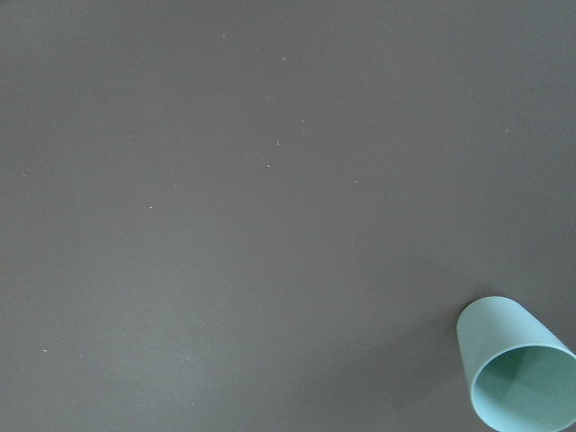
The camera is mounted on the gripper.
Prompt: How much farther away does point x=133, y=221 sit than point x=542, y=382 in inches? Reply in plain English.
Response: Point x=133, y=221 is 2.2 in farther back.

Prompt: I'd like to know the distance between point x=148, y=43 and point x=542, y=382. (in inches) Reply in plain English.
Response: 15.3 in

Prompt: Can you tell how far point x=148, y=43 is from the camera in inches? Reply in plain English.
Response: Roughly 12.4 in.

